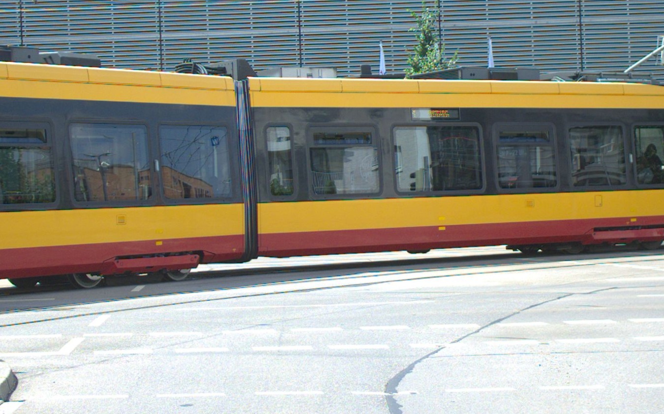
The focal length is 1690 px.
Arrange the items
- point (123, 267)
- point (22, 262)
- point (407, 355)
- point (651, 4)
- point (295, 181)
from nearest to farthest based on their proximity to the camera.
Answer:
point (407, 355)
point (22, 262)
point (123, 267)
point (295, 181)
point (651, 4)

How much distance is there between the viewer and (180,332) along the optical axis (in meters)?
16.9

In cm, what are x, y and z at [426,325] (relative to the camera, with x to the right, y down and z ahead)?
(97, 121, 1730)

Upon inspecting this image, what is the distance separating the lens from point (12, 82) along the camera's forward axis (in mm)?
23437

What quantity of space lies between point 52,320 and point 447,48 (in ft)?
127

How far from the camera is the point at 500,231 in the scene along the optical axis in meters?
30.9

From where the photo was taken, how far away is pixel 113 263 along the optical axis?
82.2 ft

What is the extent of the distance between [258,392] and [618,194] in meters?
21.2

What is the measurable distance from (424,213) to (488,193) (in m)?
1.46

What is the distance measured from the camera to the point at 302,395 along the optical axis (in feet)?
39.2

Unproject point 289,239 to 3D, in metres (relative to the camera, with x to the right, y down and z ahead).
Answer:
(-0.71, 0.54, 28.42)

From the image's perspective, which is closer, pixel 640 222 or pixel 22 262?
pixel 22 262

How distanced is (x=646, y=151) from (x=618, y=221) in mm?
1653

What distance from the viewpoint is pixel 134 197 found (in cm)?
2545

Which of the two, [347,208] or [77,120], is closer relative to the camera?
[77,120]

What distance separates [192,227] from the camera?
2644 centimetres

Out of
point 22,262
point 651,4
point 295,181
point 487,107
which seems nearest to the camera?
point 22,262

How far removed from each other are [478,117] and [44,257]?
9748mm

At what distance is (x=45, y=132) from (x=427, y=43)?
3870 centimetres

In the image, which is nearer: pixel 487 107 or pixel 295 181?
pixel 295 181

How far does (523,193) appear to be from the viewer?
31.1 meters

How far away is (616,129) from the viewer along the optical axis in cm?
3579

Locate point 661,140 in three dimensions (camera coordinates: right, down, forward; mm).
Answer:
(7051, -1416, 36322)
